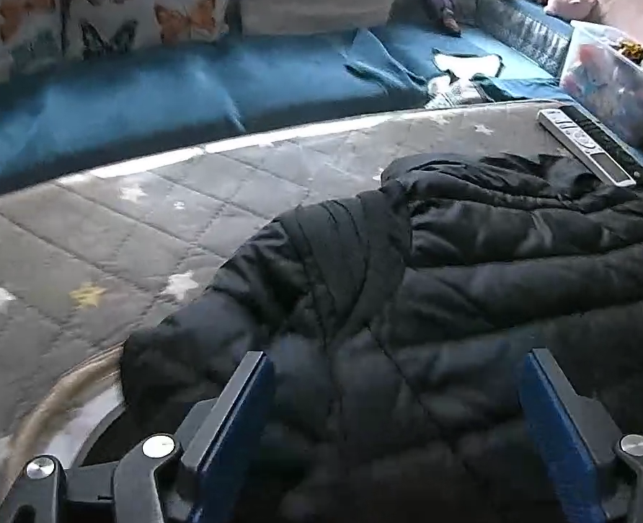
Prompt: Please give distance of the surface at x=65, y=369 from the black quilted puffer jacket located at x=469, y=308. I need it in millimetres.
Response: 252 millimeters

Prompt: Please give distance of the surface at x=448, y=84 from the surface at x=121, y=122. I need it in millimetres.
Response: 1033 millimeters

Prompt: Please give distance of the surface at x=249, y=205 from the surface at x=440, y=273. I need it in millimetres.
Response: 224 millimeters

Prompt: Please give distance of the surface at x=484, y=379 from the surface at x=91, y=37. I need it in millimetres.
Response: 1500 millimeters

